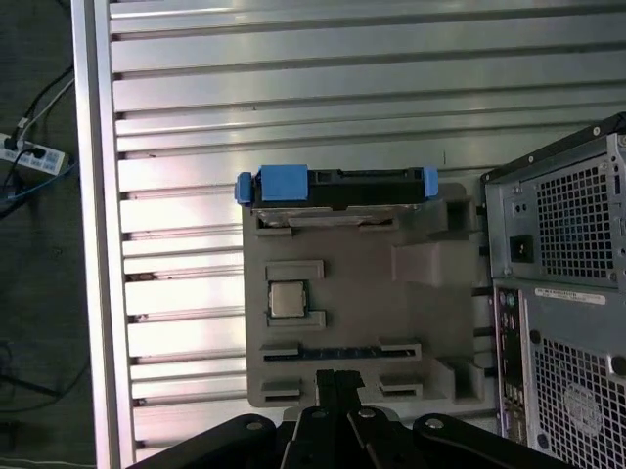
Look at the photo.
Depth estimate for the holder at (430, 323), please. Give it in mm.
Roughly 372 mm.
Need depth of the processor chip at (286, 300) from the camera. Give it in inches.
Roughly 14.1 in.
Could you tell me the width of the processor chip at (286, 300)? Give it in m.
Roughly 0.033 m.
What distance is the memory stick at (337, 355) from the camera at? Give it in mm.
Roughly 356 mm.
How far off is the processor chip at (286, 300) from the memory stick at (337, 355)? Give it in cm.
Roughly 6.9 cm.
